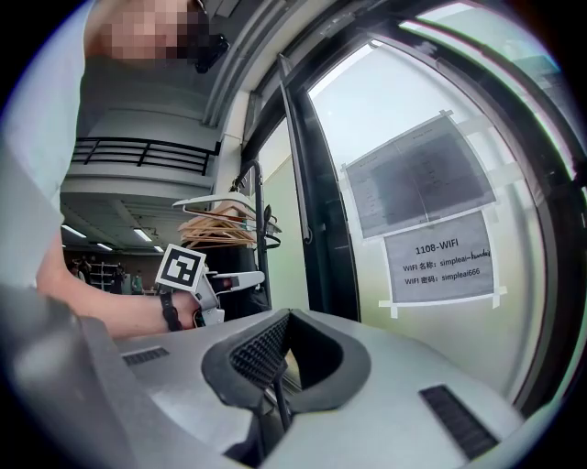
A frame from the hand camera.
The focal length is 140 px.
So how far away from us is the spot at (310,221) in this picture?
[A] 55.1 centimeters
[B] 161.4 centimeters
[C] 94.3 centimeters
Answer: [A] 55.1 centimeters
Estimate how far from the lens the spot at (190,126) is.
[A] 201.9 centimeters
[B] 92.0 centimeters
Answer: [A] 201.9 centimeters
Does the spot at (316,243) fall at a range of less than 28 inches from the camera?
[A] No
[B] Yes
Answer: [B] Yes
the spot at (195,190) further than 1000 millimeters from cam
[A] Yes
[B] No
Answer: [A] Yes
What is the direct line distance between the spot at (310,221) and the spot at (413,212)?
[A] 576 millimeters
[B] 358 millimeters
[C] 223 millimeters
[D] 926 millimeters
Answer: [B] 358 millimeters
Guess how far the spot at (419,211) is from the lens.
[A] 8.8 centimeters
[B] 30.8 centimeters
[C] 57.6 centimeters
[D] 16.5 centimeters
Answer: [B] 30.8 centimeters
